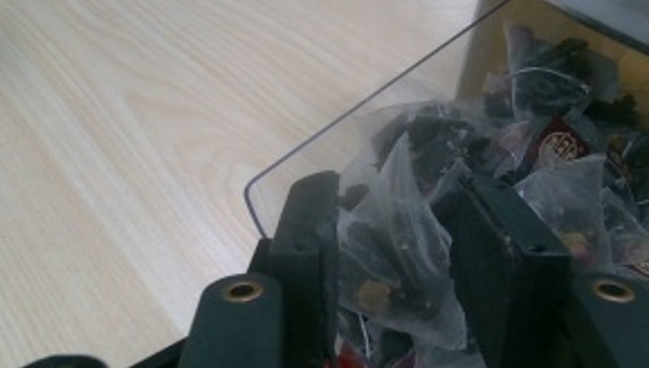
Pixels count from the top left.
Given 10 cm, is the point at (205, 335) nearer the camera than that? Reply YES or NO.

YES.

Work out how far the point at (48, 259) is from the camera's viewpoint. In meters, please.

0.212 m.

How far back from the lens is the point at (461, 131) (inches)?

7.1 in.

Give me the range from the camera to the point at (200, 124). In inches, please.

10.8 in.

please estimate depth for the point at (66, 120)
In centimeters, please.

27.5 cm.

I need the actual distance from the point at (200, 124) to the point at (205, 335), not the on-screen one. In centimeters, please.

22.8 cm.

